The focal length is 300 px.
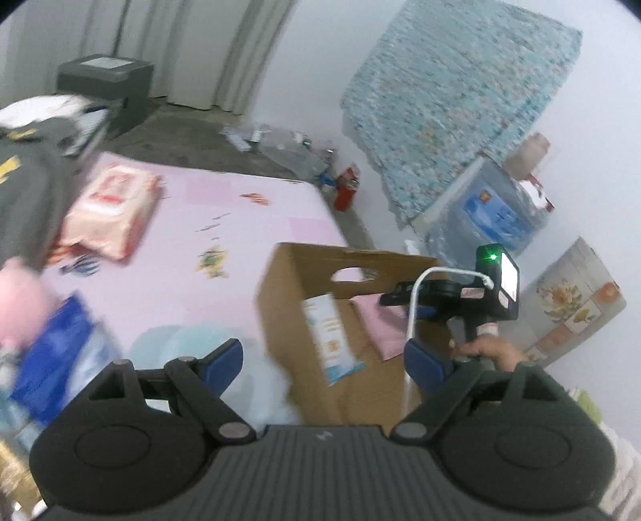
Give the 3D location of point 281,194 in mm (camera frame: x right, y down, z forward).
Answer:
(-93, -167, 639)

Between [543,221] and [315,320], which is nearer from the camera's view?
[315,320]

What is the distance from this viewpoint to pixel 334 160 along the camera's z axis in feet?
6.240

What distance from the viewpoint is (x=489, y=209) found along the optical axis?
2.348 ft

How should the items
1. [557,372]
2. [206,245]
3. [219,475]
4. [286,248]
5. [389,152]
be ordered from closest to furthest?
[219,475], [286,248], [206,245], [557,372], [389,152]

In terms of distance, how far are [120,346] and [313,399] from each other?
0.765 ft

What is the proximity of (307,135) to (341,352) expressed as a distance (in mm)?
1896

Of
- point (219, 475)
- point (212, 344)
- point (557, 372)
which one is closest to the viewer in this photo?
point (219, 475)

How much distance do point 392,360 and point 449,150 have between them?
3.316 feet

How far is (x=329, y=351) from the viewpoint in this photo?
14.96 inches

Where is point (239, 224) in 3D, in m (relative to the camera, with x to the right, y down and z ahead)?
(-0.150, -0.082, 0.517)

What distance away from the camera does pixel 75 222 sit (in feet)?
0.995

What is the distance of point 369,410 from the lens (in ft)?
1.241

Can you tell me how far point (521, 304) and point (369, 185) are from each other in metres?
1.139

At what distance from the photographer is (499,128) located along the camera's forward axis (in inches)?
35.09

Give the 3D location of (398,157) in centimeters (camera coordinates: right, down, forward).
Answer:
(36.9, -56.4, 138.5)

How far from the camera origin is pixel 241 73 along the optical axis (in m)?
1.743

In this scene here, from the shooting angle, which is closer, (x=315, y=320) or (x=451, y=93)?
(x=315, y=320)

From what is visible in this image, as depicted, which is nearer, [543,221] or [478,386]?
[478,386]

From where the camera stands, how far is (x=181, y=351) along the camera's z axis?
0.759ft

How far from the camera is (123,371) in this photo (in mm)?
77

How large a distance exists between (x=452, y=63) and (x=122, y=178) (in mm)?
1390

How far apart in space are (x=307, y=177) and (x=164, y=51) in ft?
4.662
